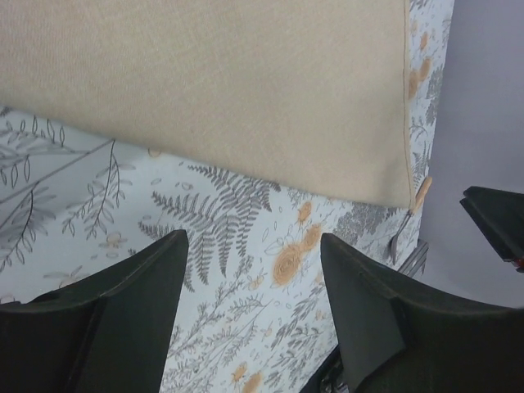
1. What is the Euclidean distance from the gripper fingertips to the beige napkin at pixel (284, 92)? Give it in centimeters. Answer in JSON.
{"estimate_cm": 14.0}
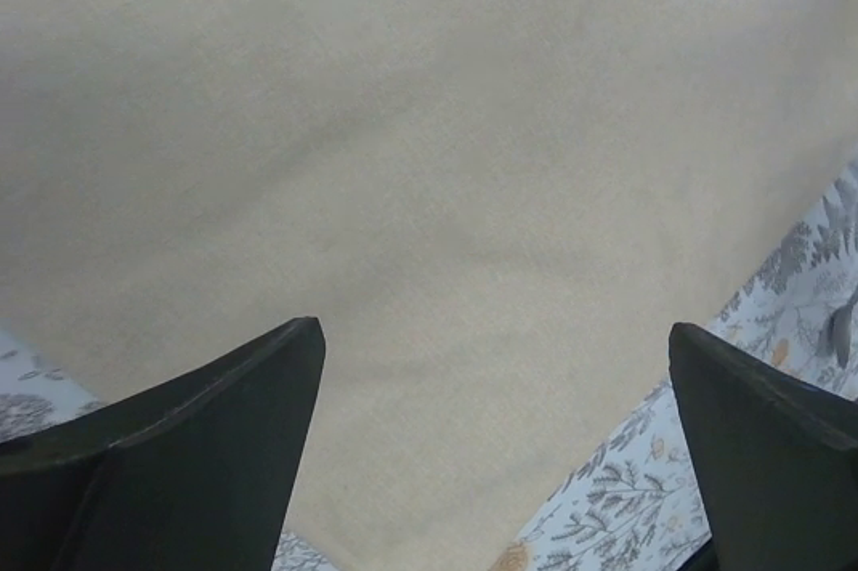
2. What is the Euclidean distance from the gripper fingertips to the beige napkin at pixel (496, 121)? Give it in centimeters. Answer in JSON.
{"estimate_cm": 15.1}
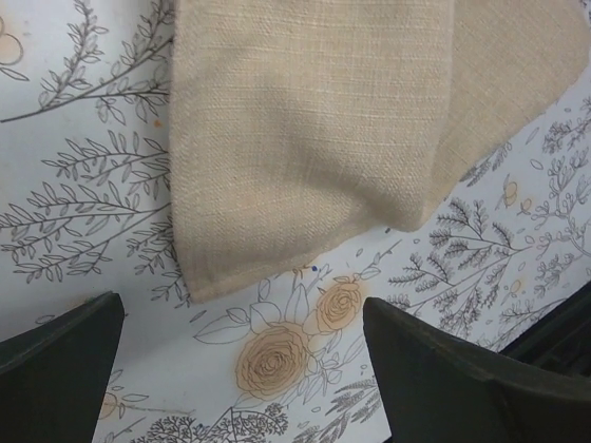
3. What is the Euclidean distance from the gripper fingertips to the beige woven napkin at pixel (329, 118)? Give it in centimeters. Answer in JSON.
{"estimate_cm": 7.0}
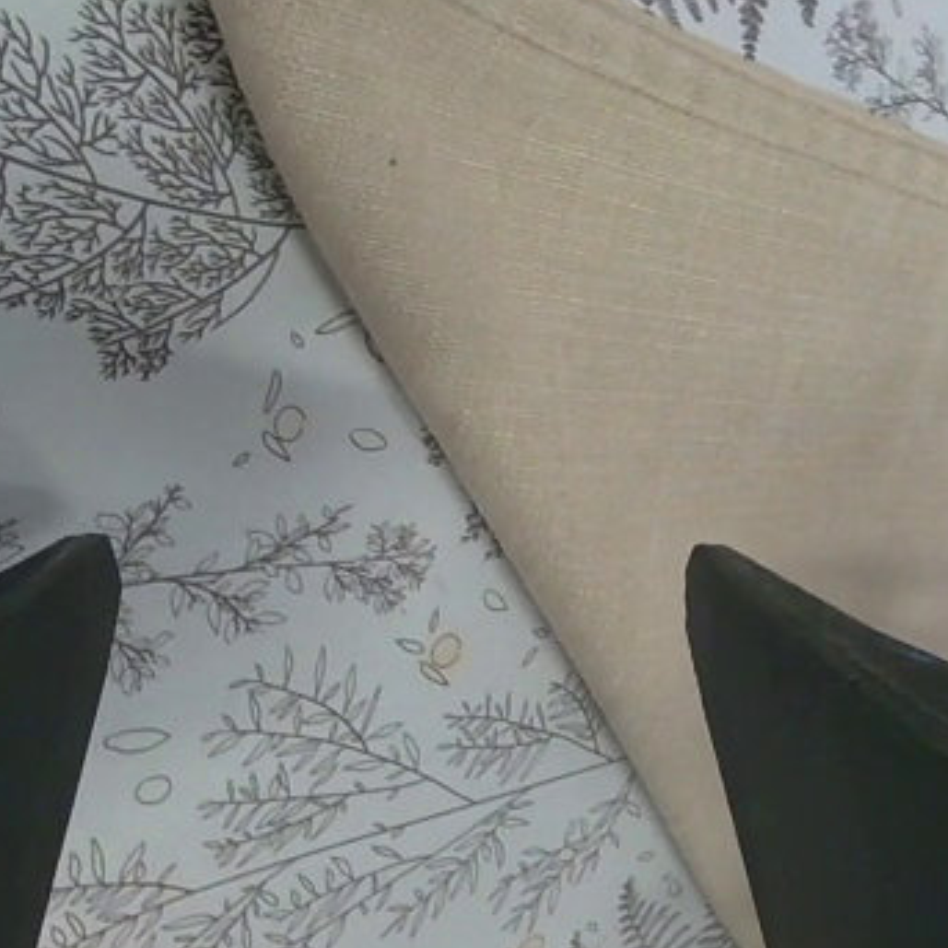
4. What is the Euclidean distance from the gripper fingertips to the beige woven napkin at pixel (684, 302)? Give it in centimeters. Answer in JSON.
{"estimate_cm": 10.4}
